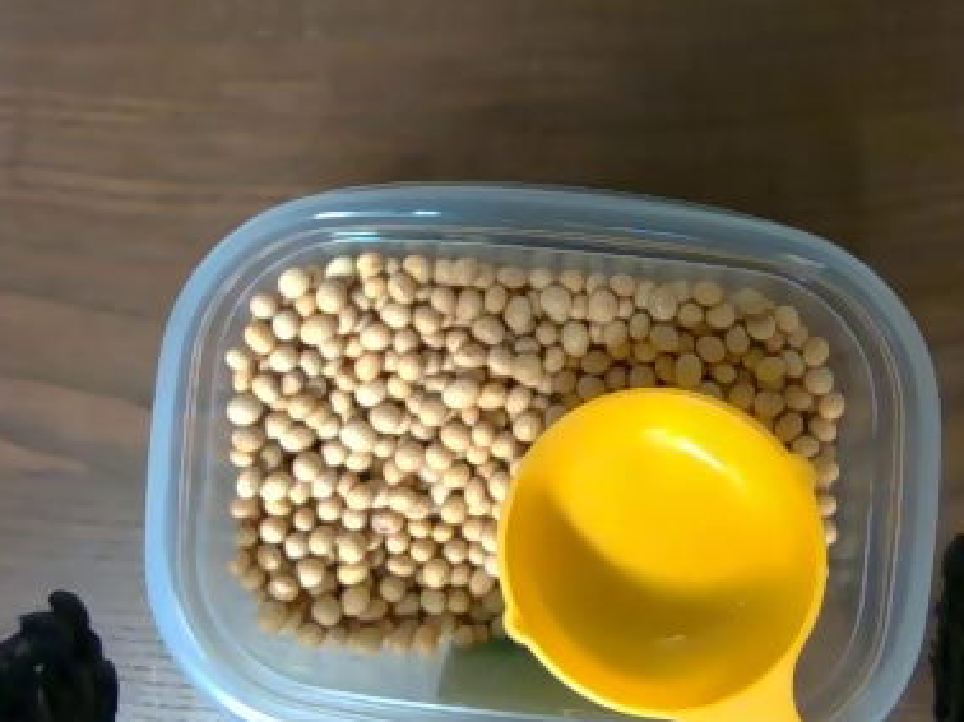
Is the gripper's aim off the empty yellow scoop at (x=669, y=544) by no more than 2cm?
No
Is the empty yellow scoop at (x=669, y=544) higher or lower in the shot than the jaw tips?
Higher
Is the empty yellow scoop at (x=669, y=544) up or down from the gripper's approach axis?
Down
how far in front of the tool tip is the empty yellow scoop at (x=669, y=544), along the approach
~2.8in
